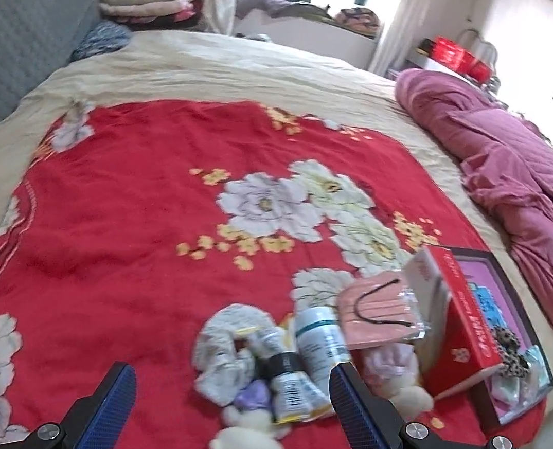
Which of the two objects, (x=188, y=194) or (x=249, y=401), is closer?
(x=249, y=401)

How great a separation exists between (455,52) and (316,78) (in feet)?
7.24

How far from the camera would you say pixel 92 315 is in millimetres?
272

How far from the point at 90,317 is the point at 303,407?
22.5 centimetres

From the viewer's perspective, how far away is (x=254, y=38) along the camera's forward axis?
217.7 centimetres

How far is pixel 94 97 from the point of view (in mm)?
649

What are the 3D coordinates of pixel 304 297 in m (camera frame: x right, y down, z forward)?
(0.034, 0.085, 0.368)

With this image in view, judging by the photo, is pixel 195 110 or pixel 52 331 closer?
pixel 52 331

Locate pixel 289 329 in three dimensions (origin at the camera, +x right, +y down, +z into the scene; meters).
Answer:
(0.014, 0.104, 0.305)

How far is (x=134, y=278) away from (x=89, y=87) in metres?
0.67

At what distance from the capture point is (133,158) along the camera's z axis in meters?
0.49

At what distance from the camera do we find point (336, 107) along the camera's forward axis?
0.98 meters

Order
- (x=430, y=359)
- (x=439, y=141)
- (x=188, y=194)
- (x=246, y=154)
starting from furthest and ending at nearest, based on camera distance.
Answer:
(x=439, y=141)
(x=246, y=154)
(x=188, y=194)
(x=430, y=359)

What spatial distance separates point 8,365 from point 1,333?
3.8 centimetres

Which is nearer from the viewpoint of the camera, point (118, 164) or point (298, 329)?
point (298, 329)

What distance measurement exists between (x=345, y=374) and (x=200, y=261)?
28.8 centimetres

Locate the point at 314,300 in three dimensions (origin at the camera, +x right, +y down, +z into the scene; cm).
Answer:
(4.6, 8.9, 36.9)

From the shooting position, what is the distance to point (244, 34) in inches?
98.25

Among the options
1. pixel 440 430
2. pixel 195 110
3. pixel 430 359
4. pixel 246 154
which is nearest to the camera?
pixel 440 430

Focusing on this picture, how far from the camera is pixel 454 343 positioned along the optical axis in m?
0.30

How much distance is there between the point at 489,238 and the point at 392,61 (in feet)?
9.23

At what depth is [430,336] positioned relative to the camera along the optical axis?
1.108ft

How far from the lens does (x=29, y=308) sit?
0.26m
